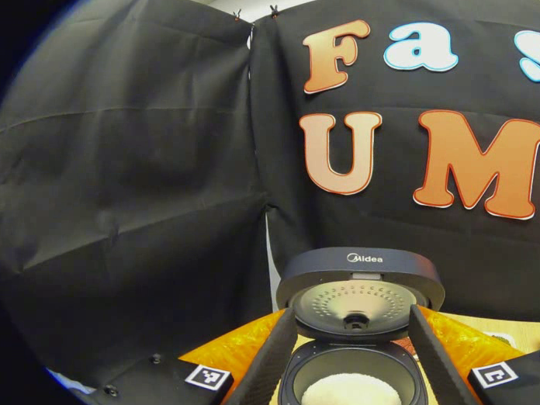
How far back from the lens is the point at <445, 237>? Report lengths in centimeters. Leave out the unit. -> 57.3
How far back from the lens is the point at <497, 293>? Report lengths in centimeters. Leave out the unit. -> 44.9
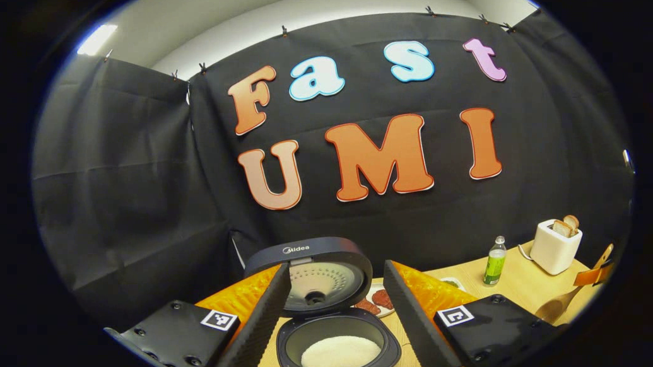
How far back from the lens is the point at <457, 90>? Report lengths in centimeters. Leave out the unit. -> 55.3
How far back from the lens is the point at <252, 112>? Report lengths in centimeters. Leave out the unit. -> 84.6
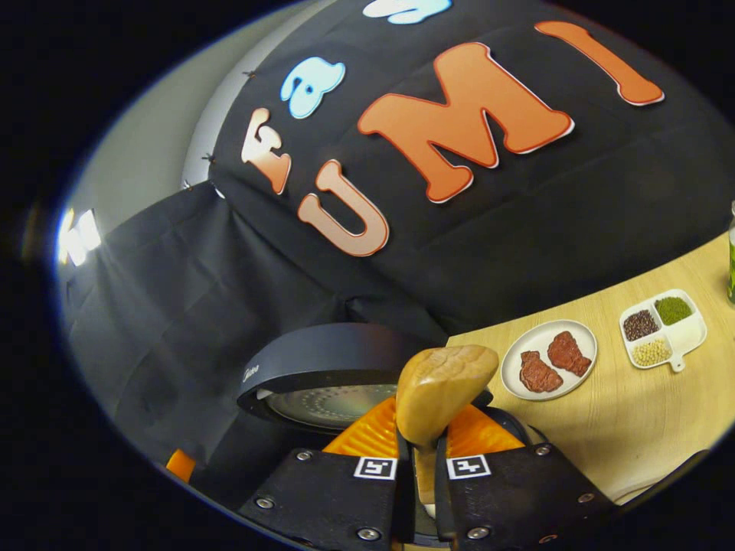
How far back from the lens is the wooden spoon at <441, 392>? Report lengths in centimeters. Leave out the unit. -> 7.4
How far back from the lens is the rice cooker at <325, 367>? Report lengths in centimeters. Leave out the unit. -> 11.6
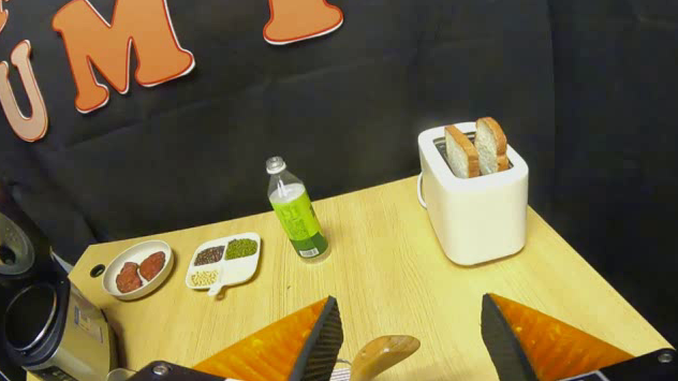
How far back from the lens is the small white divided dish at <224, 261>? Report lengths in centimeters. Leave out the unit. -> 61.9
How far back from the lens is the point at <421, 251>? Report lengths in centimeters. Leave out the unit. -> 52.2
